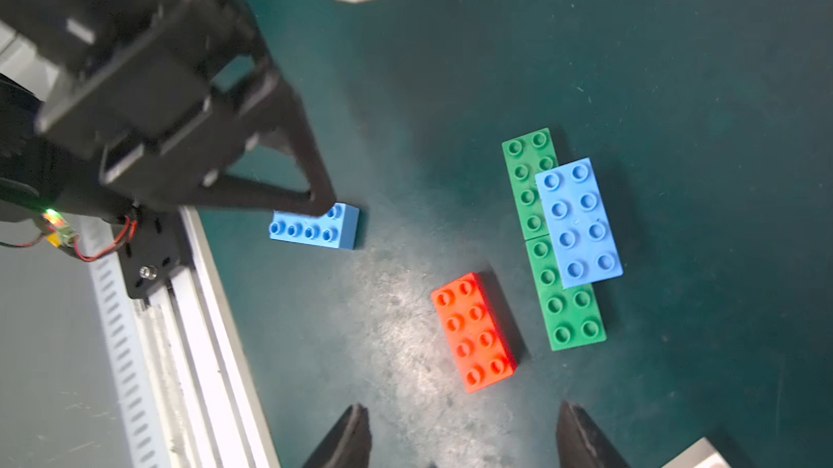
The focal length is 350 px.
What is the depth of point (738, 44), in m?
0.227
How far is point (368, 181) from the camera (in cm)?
28.5
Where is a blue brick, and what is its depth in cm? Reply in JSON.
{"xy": [585, 250], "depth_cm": 19.8}
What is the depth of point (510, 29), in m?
0.271
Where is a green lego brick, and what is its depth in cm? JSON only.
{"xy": [530, 154], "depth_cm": 23.5}
